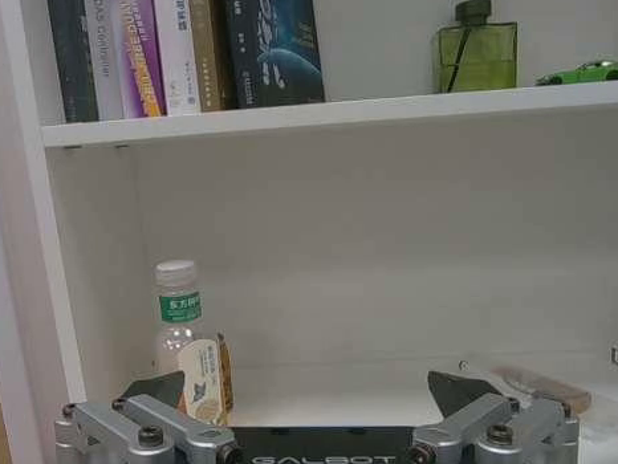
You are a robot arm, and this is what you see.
Query: Checking: how far is point column 418, row 49 from my camera right now? Tell me briefly.
Result: Maybe 67.8 centimeters.
Query: How far is point column 280, row 125 from where the picture was taken? Answer in a sentence.
Result: I'd say 38.2 centimeters.
Query: Guess how far point column 320, row 289 is from the lens. Answer in a sentence.
Result: It's roughly 73.0 centimeters from the lens.
Query: How much distance separates the camera from point column 596, row 245? Tell me briefly.
Result: Somewhere near 71.7 centimeters.
Query: For the log: distance between point column 418, row 49 and point column 320, row 289? Tell me briefly.
Result: Close to 33.7 centimeters.
Query: Does the gap between the lens and point column 564, row 114 exceed 90 centimeters? Reply YES or NO.
Result: NO
Query: If I'm looking through this camera, how far away is point column 411, row 29? Tell me briefly.
Result: Roughly 67.4 centimeters from the viewpoint.
